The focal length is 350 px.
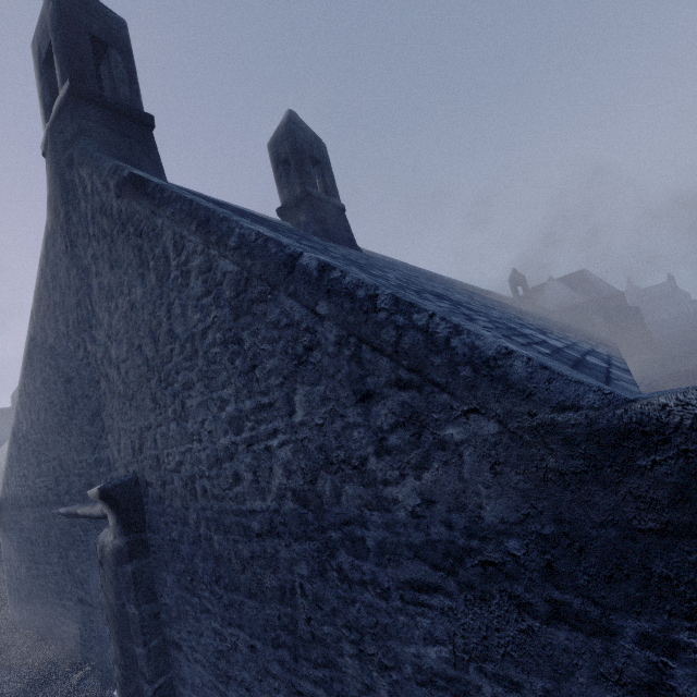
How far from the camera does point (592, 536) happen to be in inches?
53.5

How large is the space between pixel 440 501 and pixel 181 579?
3617mm

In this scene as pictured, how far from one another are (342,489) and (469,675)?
1.08 m

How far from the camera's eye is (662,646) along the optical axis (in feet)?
4.09

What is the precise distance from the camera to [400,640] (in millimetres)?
1997

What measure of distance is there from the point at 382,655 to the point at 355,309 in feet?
6.79

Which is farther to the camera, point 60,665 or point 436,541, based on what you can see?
point 60,665

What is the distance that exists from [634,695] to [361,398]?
161 cm

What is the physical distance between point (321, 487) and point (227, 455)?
1164mm

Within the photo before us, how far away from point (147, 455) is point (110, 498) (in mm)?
688

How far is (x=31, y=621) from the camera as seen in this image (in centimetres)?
773

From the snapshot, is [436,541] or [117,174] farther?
[117,174]

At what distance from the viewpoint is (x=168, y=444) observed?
385 cm

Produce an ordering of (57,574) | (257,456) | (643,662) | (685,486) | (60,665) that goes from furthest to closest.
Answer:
(57,574), (60,665), (257,456), (643,662), (685,486)

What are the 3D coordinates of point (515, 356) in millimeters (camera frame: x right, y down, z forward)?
(762, 37, 1589)

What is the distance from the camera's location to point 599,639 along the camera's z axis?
1.37 metres

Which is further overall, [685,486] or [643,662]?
[643,662]

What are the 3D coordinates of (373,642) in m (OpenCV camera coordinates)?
(0.15, 1.79, 2.13)

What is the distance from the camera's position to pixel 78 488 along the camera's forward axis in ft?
19.8

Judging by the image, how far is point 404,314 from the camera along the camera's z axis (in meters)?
1.92

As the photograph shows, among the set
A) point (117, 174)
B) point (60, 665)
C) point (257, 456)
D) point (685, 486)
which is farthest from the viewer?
point (60, 665)

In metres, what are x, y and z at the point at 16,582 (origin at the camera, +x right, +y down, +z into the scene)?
(-7.82, 5.51, 8.22)

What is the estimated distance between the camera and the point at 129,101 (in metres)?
6.64
